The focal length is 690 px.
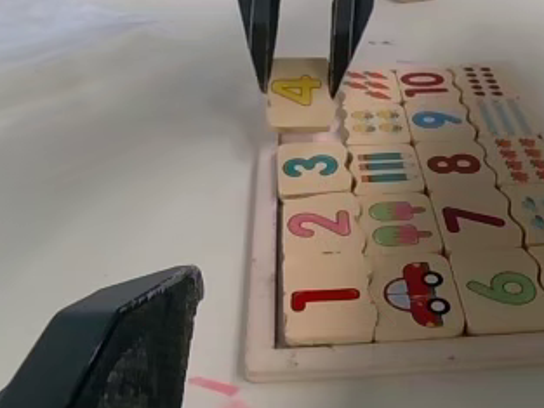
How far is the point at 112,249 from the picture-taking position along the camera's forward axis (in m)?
0.245

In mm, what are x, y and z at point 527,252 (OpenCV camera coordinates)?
(87, 16, 225)

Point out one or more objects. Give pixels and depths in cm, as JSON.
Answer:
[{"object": "puzzle board", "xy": [456, 356], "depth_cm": 19.2}]

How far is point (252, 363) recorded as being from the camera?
19.6 cm

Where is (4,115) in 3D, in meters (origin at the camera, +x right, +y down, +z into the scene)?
(-0.119, -0.040, 0.329)

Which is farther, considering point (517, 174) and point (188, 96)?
point (188, 96)

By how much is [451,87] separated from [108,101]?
16.2 centimetres

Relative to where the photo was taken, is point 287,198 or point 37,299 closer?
point 37,299

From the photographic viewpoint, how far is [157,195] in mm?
271

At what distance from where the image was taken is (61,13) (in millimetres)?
421

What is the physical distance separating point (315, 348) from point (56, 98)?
20.3 centimetres

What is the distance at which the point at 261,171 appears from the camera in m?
0.281

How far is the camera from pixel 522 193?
0.251 metres

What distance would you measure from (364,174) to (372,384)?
101 mm

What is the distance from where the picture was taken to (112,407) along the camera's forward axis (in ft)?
0.238

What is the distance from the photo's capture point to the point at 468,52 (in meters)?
0.370

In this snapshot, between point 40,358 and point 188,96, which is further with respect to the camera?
point 188,96

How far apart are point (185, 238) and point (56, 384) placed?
18.0 centimetres
